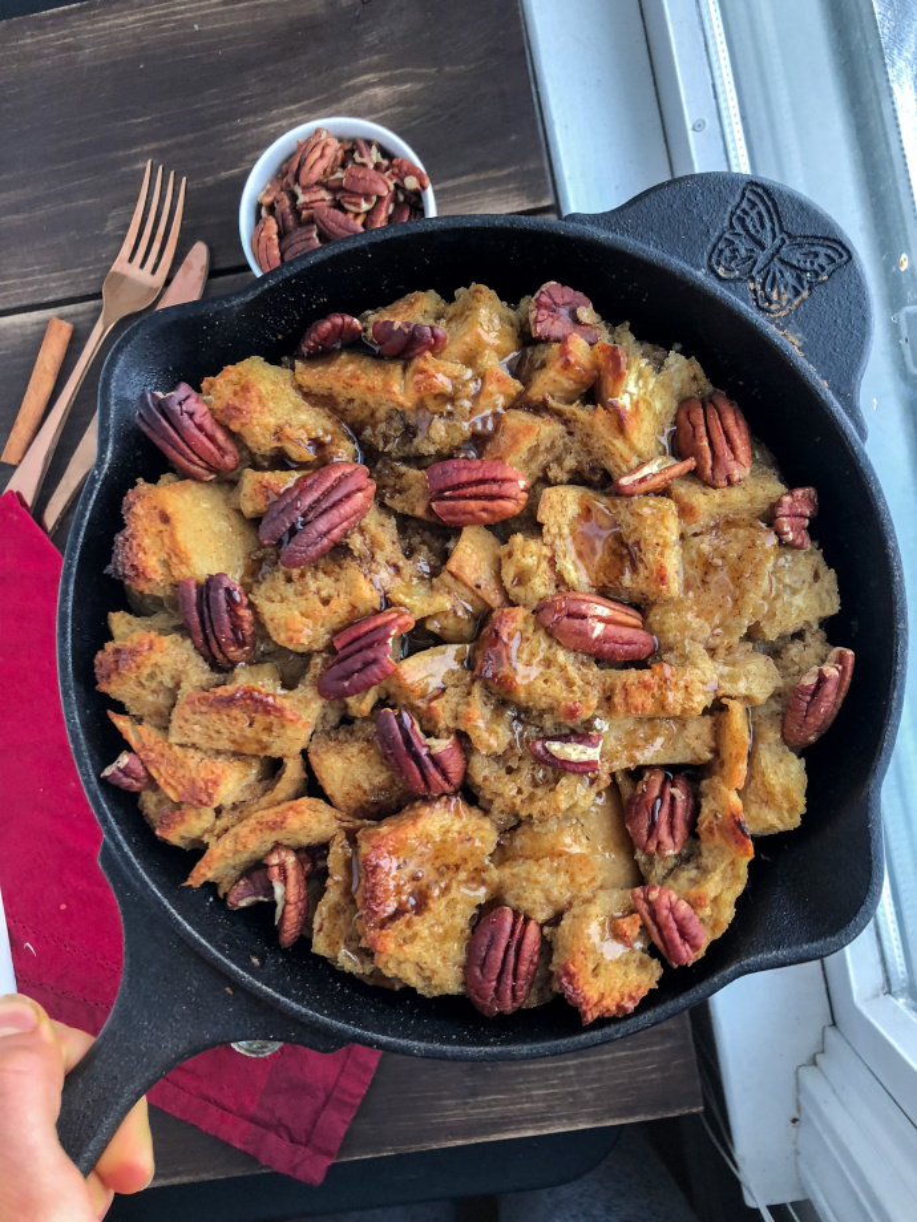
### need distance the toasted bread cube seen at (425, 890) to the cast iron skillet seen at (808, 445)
0.207 m

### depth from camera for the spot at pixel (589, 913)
0.414 m

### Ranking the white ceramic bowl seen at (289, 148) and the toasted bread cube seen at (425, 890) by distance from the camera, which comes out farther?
The white ceramic bowl

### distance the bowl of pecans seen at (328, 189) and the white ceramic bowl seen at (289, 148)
0.026 m

